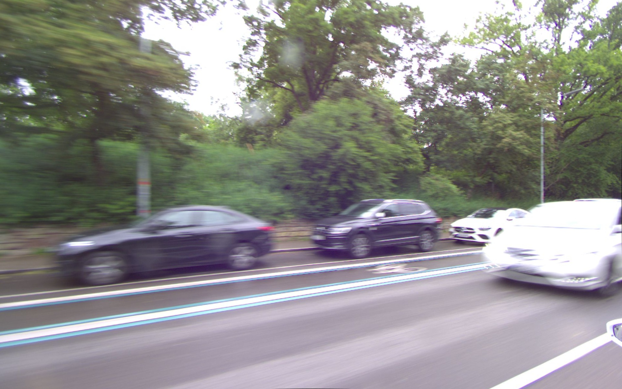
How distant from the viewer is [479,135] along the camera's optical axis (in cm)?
1955

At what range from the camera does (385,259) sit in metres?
8.57

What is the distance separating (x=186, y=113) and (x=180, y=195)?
256cm

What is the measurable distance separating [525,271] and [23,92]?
14.4 m

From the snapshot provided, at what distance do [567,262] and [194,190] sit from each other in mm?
10269

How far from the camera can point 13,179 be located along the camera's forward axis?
377 inches

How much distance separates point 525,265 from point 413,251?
4.02m

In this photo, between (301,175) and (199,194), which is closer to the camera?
(199,194)

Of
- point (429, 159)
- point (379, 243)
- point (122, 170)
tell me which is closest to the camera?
point (379, 243)

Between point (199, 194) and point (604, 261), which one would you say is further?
point (199, 194)

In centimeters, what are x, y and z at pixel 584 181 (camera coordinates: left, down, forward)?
(-2241, -121, 2640)

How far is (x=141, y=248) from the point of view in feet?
20.3

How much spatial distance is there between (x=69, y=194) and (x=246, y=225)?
5890mm

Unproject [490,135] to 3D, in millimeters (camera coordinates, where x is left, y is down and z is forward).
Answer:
(-10554, -3516, 19018)

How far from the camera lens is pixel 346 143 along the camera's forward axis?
1126 cm

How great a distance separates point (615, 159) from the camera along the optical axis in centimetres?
2892

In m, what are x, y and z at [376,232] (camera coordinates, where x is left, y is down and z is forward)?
(-1.86, 1.01, 9.45)

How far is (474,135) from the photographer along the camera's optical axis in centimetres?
1966

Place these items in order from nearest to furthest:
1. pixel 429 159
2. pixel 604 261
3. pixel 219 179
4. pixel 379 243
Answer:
pixel 604 261 < pixel 379 243 < pixel 219 179 < pixel 429 159

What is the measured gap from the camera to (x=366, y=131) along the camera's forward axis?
12922 mm

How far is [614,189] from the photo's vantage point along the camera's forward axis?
96.8ft

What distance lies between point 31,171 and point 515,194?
84.8ft

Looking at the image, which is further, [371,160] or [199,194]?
[371,160]
